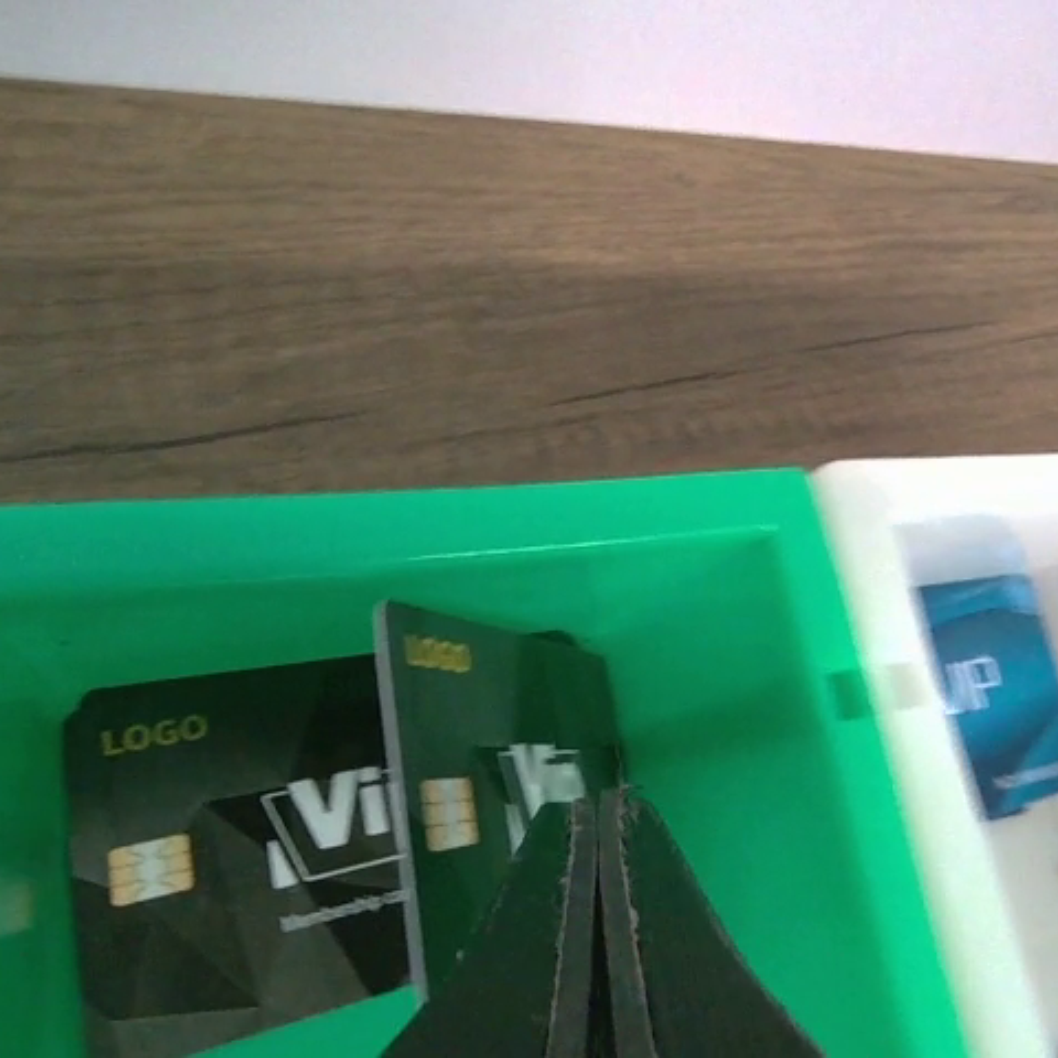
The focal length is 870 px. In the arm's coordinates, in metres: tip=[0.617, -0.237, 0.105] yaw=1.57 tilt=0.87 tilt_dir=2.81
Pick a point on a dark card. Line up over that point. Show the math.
Dark card: pixel (234, 847)
Going straight down, the gripper lands at: (443, 862)
Gap right in the picture ≈ -0.038 m
Gap up in the picture ≈ 0.002 m
Picture right, in the arm's axes = (cos(yaw), sin(yaw)) = (cos(1.57), sin(1.57)) = (0.001, 1.000)
Picture up, in the arm's axes = (-sin(yaw), cos(yaw)) = (-1.000, 0.001)
Move = gap right × picture right + gap up × picture up = -0.038 × (0.001, 1.000) + 0.002 × (-1.000, 0.001) = (-0.002, -0.038) m
New position = tip + move = (0.617, -0.237) + (-0.002, -0.038) = (0.615, -0.275) m
Distance to move = √((-0.002)² + (-0.038)²) = 0.038 m
Lined up to begin with (within 0.02 m)? 0.038 ≥ 0.02, so no
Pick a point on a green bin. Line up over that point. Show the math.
Green bin: pixel (699, 583)
Going straight down, the gripper lands at: (443, 862)
Gap right in the picture ≈ 0.029 m
Gap up in the picture ≈ 0.043 m
Picture right, in the arm's axes = (cos(yaw), sin(yaw)) = (cos(1.57), sin(1.57)) = (0.001, 1.000)
Picture up, in the arm's axes = (-sin(yaw), cos(yaw)) = (-1.000, 0.001)
Move = gap right × picture right + gap up × picture up = 0.029 × (0.001, 1.000) + 0.043 × (-1.000, 0.001) = (-0.043, 0.029) m
New position = tip + move = (0.617, -0.237) + (-0.043, 0.029) = (0.574, -0.208) m
Distance to move = √((-0.043)² + 0.029²) = 0.052 m
Lined up to begin with (within 0.02 m)? 0.052 ≥ 0.02, so no
